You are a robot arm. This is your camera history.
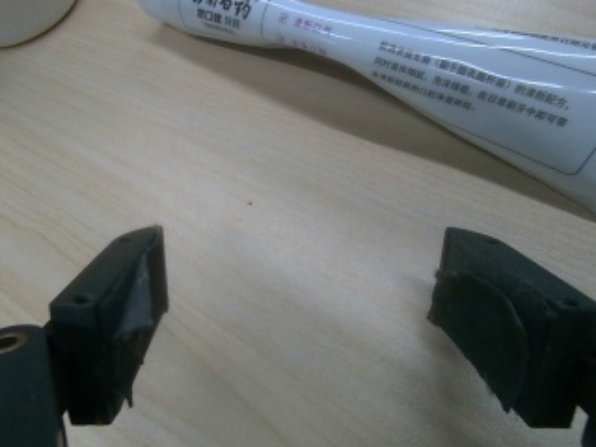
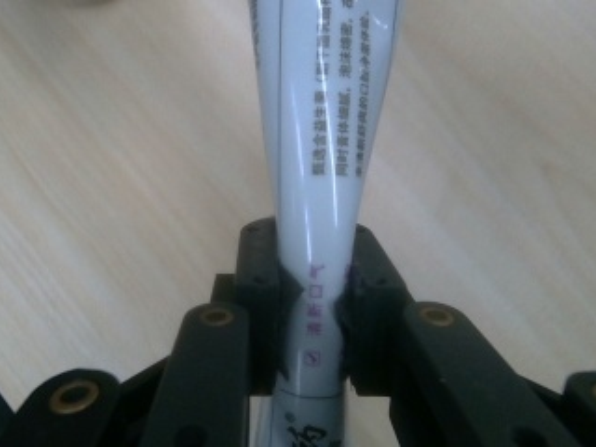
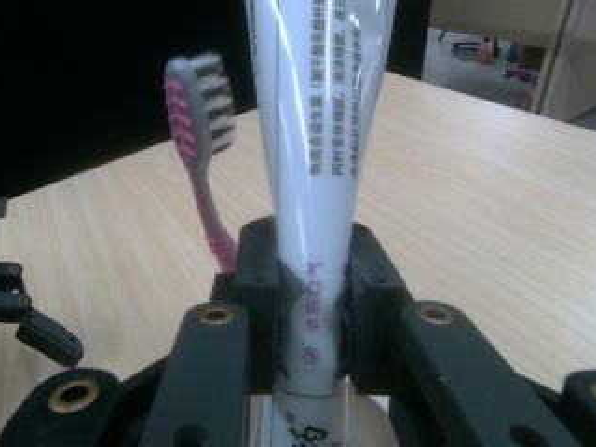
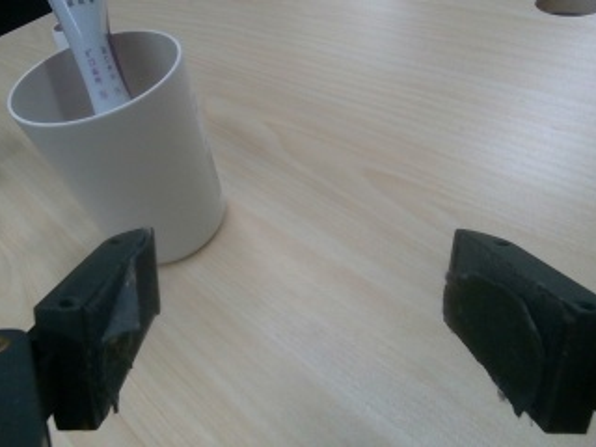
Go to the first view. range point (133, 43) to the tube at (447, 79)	14 centimeters.
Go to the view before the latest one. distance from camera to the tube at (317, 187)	8 centimeters.
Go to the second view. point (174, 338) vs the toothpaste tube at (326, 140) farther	Point (174, 338).
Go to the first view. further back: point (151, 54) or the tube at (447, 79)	Point (151, 54).
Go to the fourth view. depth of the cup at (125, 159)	16 centimeters.
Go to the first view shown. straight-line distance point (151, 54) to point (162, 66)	1 centimeter.
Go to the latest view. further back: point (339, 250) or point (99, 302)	Point (339, 250).
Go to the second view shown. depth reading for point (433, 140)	19 centimeters.
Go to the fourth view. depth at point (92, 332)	6 centimeters.
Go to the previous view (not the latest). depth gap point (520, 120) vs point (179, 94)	34 centimeters.
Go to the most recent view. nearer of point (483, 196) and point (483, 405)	Point (483, 405).
